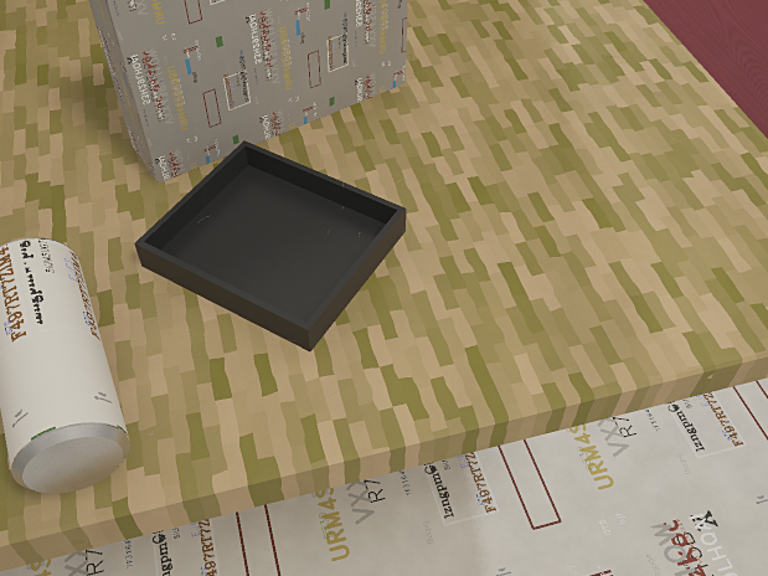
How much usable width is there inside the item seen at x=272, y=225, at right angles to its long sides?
10.0 centimetres.

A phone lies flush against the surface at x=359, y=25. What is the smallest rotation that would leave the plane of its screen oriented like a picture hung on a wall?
0°.

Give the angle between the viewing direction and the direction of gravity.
39°.

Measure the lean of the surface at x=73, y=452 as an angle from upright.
0°.

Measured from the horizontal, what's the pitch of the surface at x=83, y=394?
34°.

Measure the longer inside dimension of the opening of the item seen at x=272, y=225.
11.6 centimetres.

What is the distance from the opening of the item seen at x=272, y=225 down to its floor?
1.7 centimetres.

